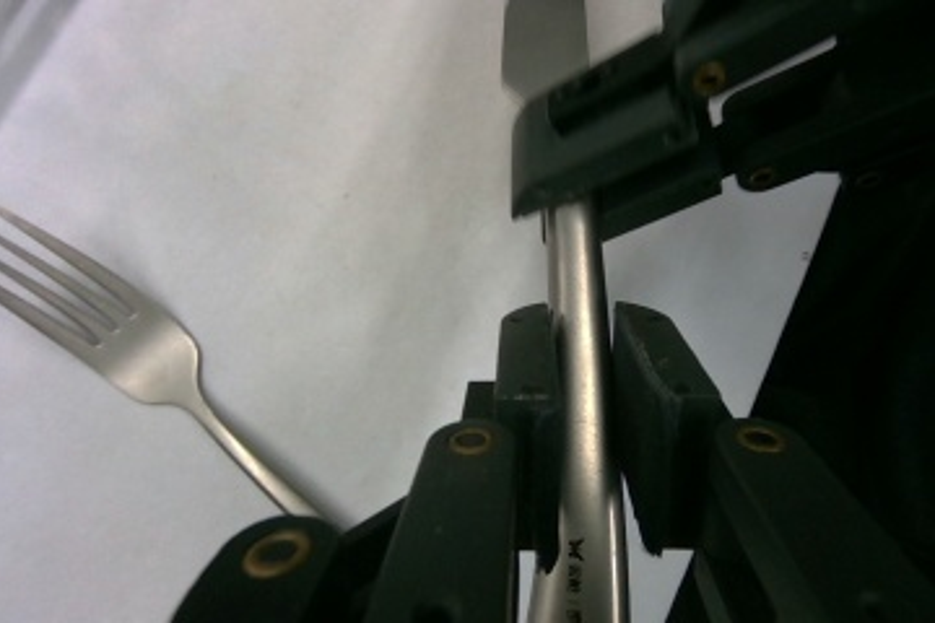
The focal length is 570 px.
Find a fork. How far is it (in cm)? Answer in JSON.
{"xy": [123, 336], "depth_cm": 15.6}
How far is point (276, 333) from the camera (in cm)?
16.3
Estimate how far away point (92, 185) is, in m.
0.161
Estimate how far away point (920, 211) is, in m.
0.238
